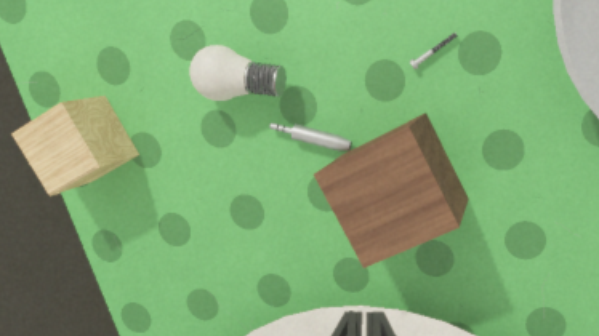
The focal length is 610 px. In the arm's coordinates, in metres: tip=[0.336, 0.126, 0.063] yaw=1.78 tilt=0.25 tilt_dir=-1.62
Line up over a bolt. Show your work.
Bolt: pixel (431, 52)
Spot straight below the gripper: (438, 186)
Offset right in the picture ≈ -0.012 m
Offset up in the picture ≈ 0.057 m
Picture right, in the arm's axes = (cos(yaw), sin(yaw)) = (cos(1.78), sin(1.78)) = (-0.208, 0.978)
Picture up, in the arm's axes = (-sin(yaw), cos(yaw)) = (-0.978, -0.208)
Move = offset right × picture right + offset up × picture up = -0.012 × (-0.208, 0.978) + 0.057 × (-0.978, -0.208) = (-0.053, -0.024) m
Goal = tip + move = (0.336, 0.126) + (-0.053, -0.024) = (0.283, 0.102) m
Length of the move = √((-0.053)² + (-0.024)²) = 0.058 m
Lined up already (within 0.02 m)? 0.058 ≥ 0.02, so no
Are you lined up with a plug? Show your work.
Plug: pixel (314, 136)
Spot straight below the gripper: (438, 186)
Offset right in the picture ≈ -0.073 m
Offset up in the picture ≈ 0.011 m
Picture right, in the arm's axes = (cos(yaw), sin(yaw)) = (cos(1.78), sin(1.78)) = (-0.208, 0.978)
Picture up, in the arm's axes = (-sin(yaw), cos(yaw)) = (-0.978, -0.208)
Move = offset right × picture right + offset up × picture up = -0.073 × (-0.208, 0.978) + 0.011 × (-0.978, -0.208) = (0.004, -0.074) m
Goal = tip + move = (0.336, 0.126) + (0.004, -0.074) = (0.340, 0.052) m
Length of the move = √(0.004² + (-0.074)²) = 0.074 m
Lined up (within 0.02 m)? 0.074 ≥ 0.02, so no
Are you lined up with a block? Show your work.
Block: pixel (76, 143)
Spot straight below the gripper: (438, 186)
Offset right in the picture ≈ -0.197 m
Offset up in the picture ≈ 0.005 m
Picture right, in the arm's axes = (cos(yaw), sin(yaw)) = (cos(1.78), sin(1.78)) = (-0.208, 0.978)
Picture up, in the arm's axes = (-sin(yaw), cos(yaw)) = (-0.978, -0.208)
Move = offset right × picture right + offset up × picture up = -0.197 × (-0.208, 0.978) + 0.005 × (-0.978, -0.208) = (0.036, -0.194) m
Goal = tip + move = (0.336, 0.126) + (0.036, -0.194) = (0.372, -0.068) m
Length of the move = √(0.036² + (-0.194)²) = 0.197 m
Lined up (within 0.02 m)? 0.197 ≥ 0.02, so no
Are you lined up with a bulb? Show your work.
Bulb: pixel (234, 74)
Spot straight below the gripper: (438, 186)
Offset right in the picture ≈ -0.110 m
Offset up in the picture ≈ 0.044 m
Picture right, in the arm's axes = (cos(yaw), sin(yaw)) = (cos(1.78), sin(1.78)) = (-0.208, 0.978)
Picture up, in the arm's axes = (-sin(yaw), cos(yaw)) = (-0.978, -0.208)
Move = offset right × picture right + offset up × picture up = -0.110 × (-0.208, 0.978) + 0.044 × (-0.978, -0.208) = (-0.020, -0.117) m
Goal = tip + move = (0.336, 0.126) + (-0.020, -0.117) = (0.316, 0.009) m
Length of the move = √((-0.020)² + (-0.117)²) = 0.119 m
Lined up (within 0.02 m)? 0.119 ≥ 0.02, so no
